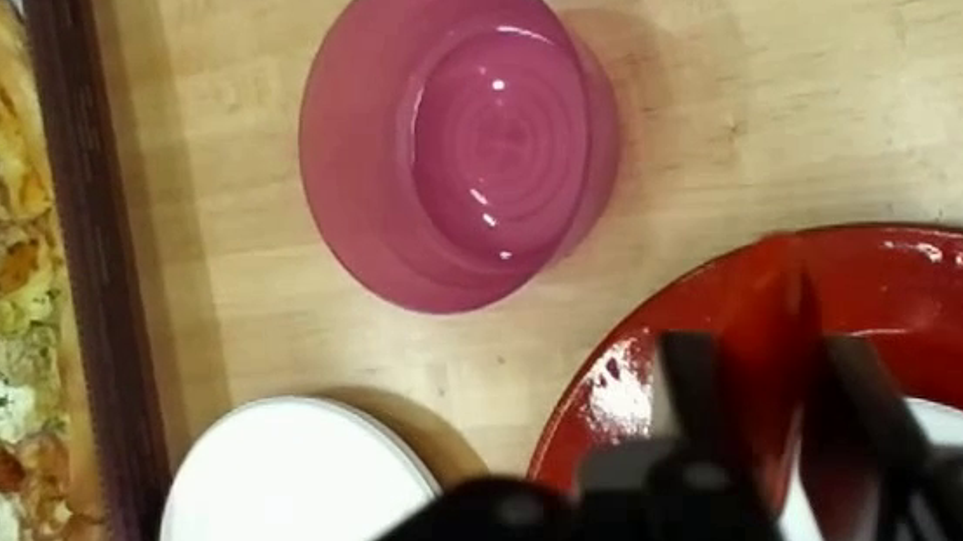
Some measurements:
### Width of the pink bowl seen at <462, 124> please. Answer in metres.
0.114

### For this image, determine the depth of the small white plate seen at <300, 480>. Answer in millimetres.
517

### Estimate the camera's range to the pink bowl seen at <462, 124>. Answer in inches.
18.5

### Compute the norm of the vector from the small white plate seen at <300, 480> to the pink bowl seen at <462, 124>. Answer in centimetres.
16.1

